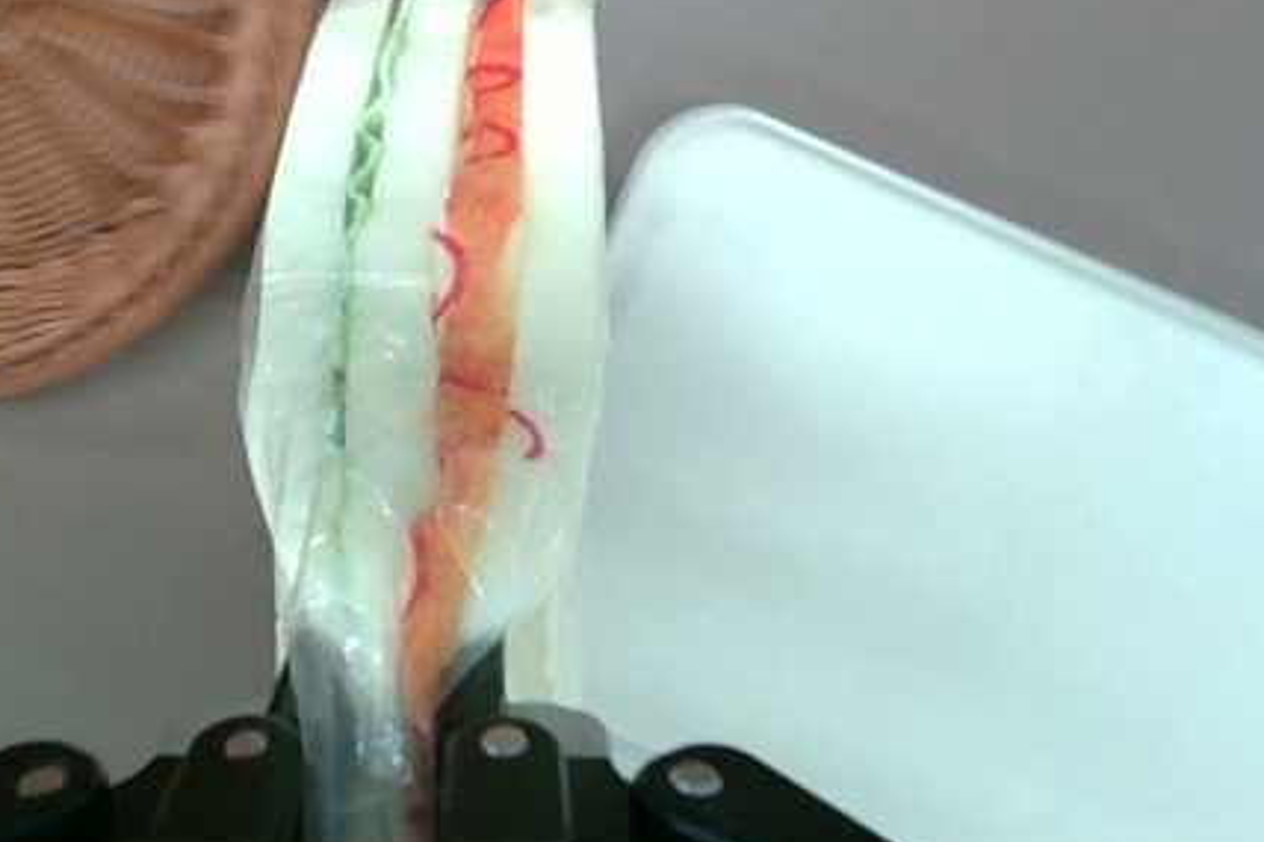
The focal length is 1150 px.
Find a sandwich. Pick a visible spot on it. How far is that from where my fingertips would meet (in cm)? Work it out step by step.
Where the fingertips would meet: pixel (410, 651), depth ≈ 16.3 cm
Sandwich: pixel (429, 361), depth ≈ 14.9 cm
Ahead = object depth - fingertip depth = 14.9 - 16.3 = -1.4 cm
Right of the fingertips ≈ 0.4 cm
Down from the fingertips ≈ -4.2 cm
Straight-line distance = √(ahead² + right² + down²) = √((-1.4)² + 0.4² + (-4.2)²) = 4.4 cm
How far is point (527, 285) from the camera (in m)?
0.155
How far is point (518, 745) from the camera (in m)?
0.116
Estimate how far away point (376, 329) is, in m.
0.150
